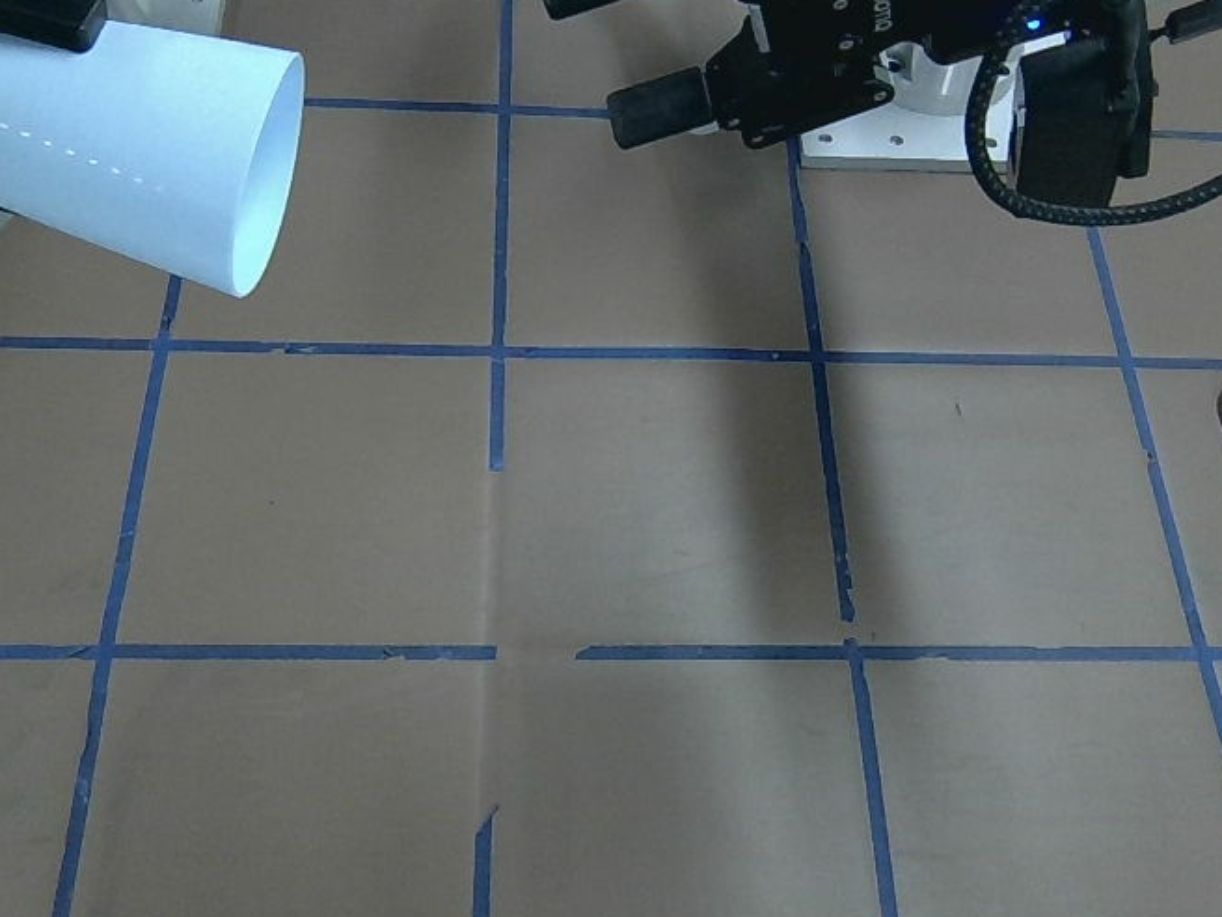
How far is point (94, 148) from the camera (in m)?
0.362
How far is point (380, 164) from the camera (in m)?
1.049
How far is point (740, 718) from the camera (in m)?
0.836
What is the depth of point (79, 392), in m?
0.937
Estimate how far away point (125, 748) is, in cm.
80.6
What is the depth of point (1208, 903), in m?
0.795
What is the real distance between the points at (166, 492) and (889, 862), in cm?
53.7
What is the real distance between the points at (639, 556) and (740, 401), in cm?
14.5
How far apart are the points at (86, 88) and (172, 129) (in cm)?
2.7
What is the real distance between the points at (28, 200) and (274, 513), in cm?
50.7
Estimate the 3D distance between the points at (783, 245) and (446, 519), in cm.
35.4
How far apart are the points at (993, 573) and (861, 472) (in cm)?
11.5
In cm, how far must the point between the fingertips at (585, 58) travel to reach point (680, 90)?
5.1
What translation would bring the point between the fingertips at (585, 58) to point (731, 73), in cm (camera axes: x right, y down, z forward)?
5.4, -0.6, 3.7
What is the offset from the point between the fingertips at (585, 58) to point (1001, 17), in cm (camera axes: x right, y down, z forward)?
13.1, 0.0, -4.2
